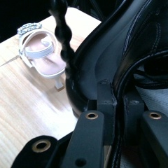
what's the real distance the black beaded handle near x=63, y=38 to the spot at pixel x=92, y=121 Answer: 0.105m
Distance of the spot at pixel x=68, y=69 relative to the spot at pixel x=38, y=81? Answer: 0.168m
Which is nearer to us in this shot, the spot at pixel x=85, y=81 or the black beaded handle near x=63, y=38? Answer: The black beaded handle near x=63, y=38
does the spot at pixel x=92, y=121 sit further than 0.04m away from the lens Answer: Yep
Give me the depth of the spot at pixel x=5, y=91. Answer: 0.330m
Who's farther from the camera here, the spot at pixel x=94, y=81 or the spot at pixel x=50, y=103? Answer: The spot at pixel x=50, y=103
